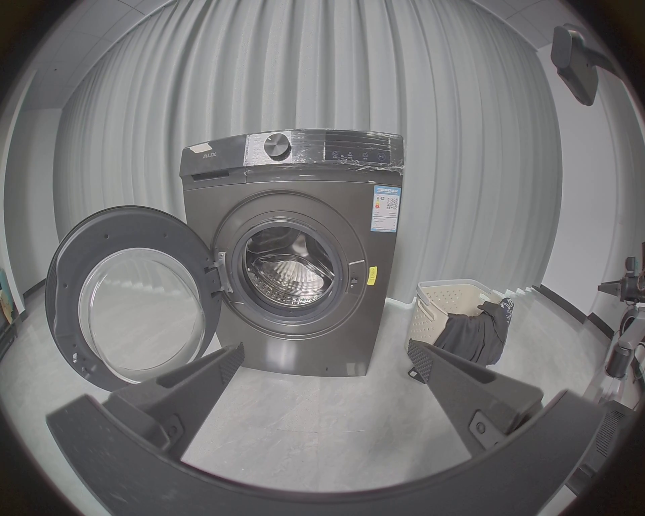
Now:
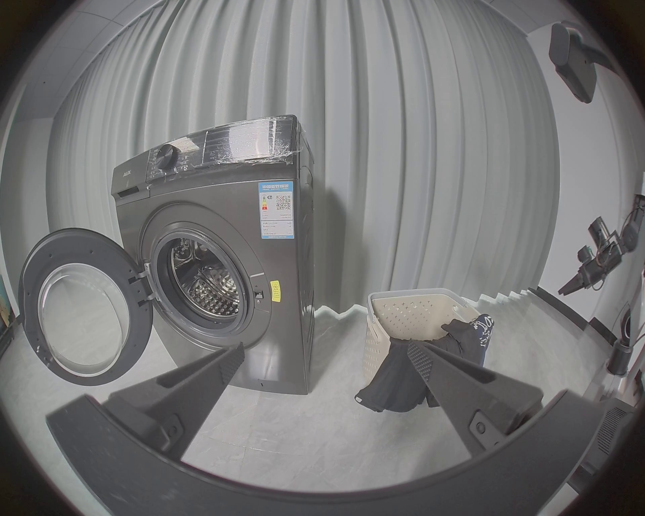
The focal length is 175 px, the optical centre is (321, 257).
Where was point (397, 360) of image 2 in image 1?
[453, 332]
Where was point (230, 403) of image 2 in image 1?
[292, 392]
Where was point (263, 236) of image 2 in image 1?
[372, 228]
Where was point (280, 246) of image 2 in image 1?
[384, 237]
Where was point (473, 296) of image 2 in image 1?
[486, 291]
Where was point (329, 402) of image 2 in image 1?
[384, 381]
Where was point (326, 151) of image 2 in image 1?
hidden
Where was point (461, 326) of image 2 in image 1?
[492, 305]
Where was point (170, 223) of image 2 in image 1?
[267, 211]
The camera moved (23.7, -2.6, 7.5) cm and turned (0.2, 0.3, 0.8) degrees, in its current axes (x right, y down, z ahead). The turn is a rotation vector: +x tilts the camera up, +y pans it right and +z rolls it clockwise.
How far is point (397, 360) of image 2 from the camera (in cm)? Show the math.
Match in image 1: (453, 332)
Lens distortion: too large to triangulate
Estimated depth ≈ 38.6 cm
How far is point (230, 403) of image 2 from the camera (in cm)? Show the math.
Match in image 1: (292, 392)
Lens distortion: too large to triangulate
Estimated depth ≈ 49.3 cm
